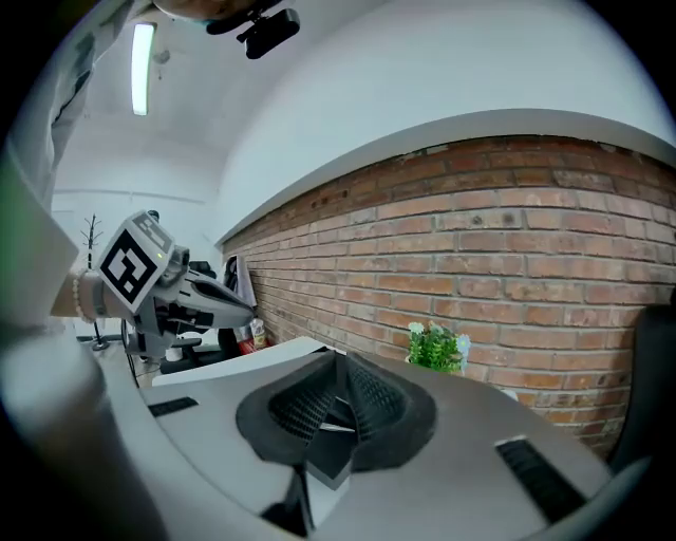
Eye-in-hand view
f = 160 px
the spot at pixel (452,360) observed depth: 11.6 inches.
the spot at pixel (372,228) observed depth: 21.9 inches.
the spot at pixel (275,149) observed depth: 31.7 inches.
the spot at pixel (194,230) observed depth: 85.0 inches.
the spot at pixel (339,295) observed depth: 25.6 inches.
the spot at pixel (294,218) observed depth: 34.9 inches.
